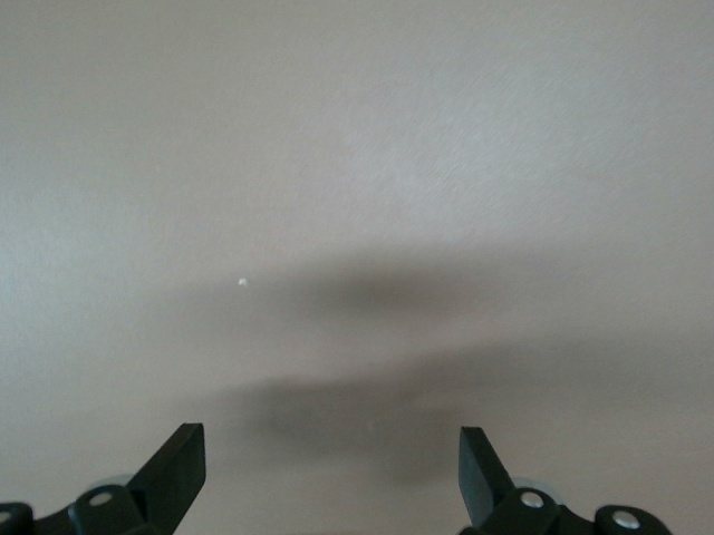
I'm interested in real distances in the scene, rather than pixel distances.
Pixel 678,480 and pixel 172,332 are 263 millimeters apart.
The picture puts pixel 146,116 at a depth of 216 millimeters.
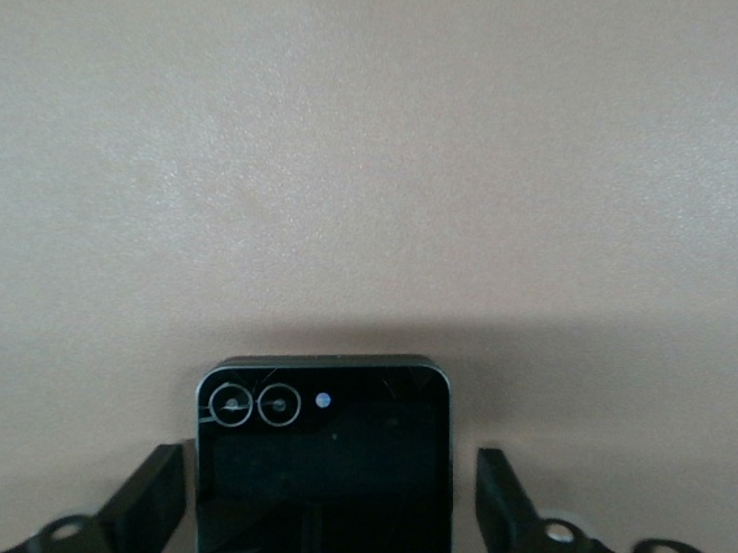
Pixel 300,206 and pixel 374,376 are 58 millimeters apart.
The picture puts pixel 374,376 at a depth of 139 millimeters.
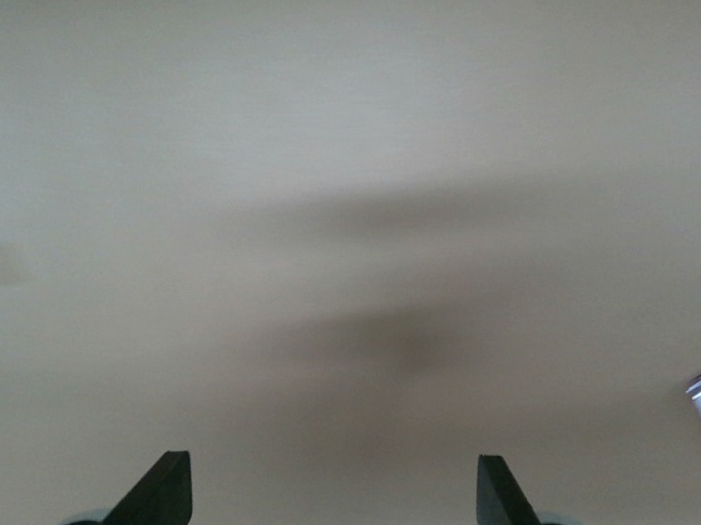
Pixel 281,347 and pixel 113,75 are 213 millimeters apart.
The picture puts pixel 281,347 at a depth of 356 millimeters.
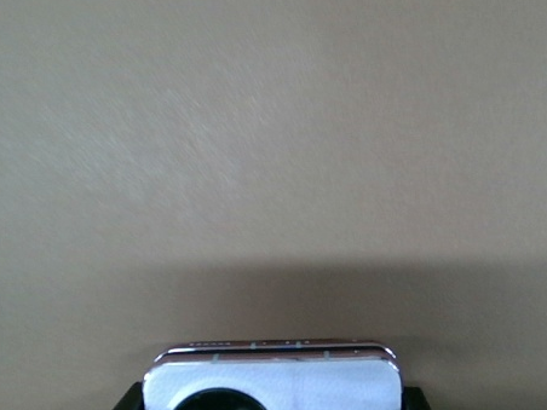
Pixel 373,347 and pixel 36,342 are 109 millimeters apart.
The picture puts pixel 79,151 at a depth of 158 millimeters.
